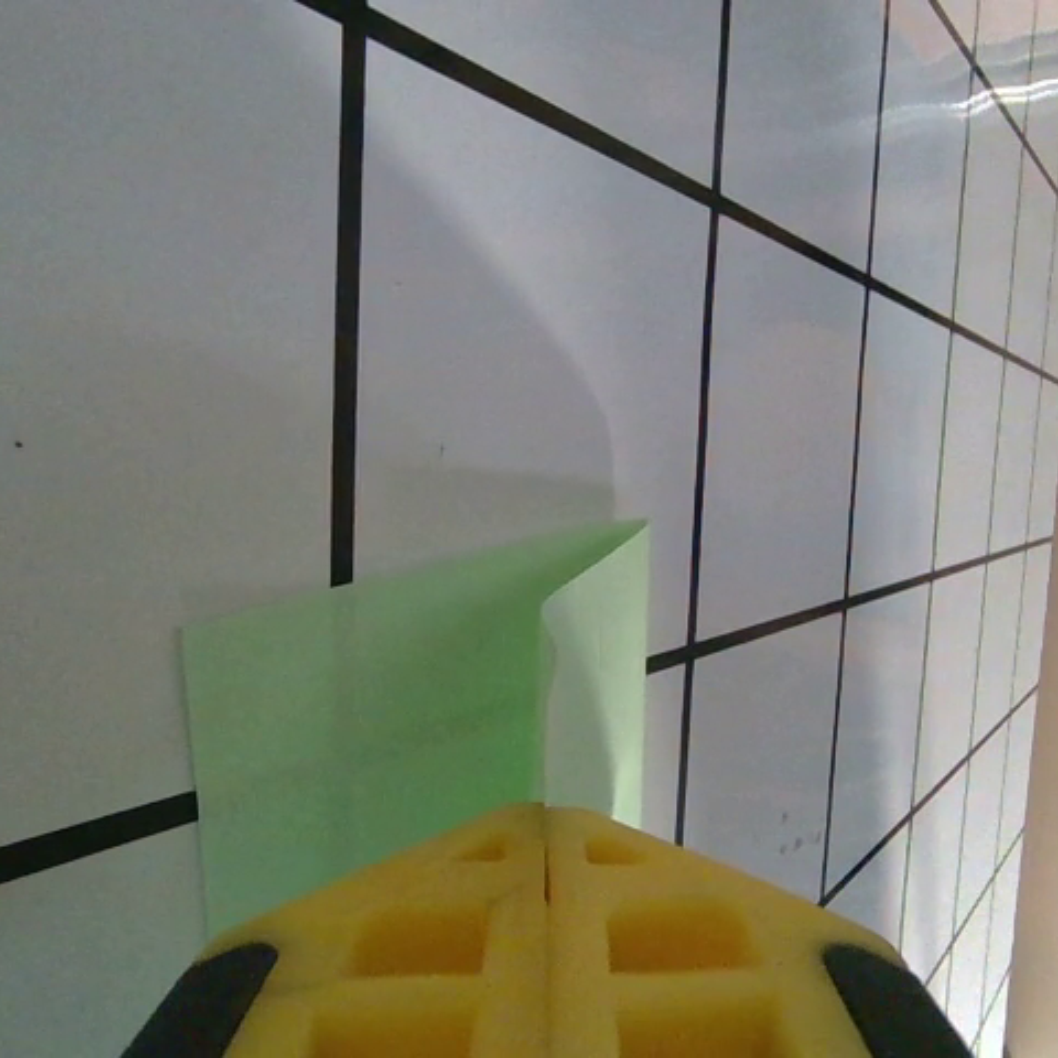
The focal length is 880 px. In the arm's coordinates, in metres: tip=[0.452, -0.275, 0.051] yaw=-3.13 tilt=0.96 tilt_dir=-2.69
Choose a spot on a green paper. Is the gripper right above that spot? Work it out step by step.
Green paper: at (378, 710)
Spot straight below the gripper: (306, 769)
Error right in the picture ≈ 0.013 m
Error up in the picture ≈ 0.005 m
Picture right, in the arm's axes = (cos(yaw), sin(yaw)) = (cos(-3.13), sin(-3.13)) = (-1.000, -0.012)
Picture up, in the arm's axes = (-sin(yaw), cos(yaw)) = (0.012, -1.000)
Move = error right * picture right + error up * picture up = 0.013 * (-1.000, -0.012) + 0.005 * (0.012, -1.000) = (-0.013, -0.005) m
Goal = tip + move = (0.452, -0.275) + (-0.013, -0.005) = (0.439, -0.280) m
Length of the move = sqrt((-0.013)^2 + (-0.005)^2) = 0.014 m
Lined up (within 0.02 m)? 0.014 < 0.02, so yes
